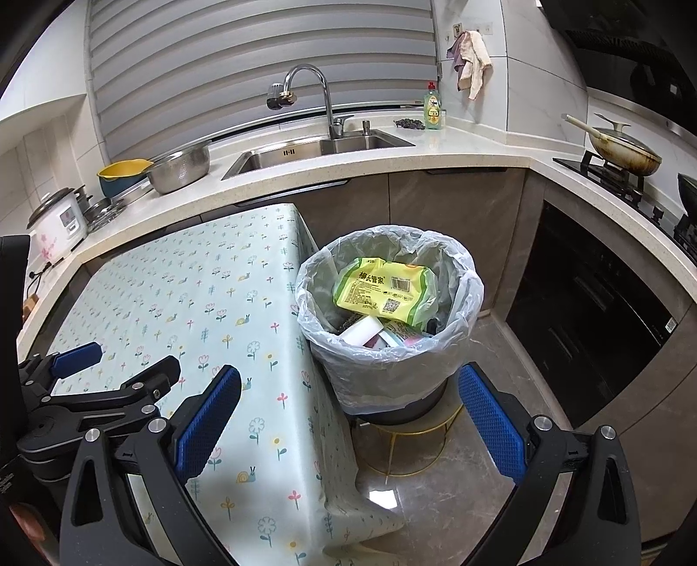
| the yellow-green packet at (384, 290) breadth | 0.09 m |
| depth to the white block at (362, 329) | 0.42 m |
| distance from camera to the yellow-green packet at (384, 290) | 0.41 m |
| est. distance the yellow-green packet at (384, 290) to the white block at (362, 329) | 0.07 m |
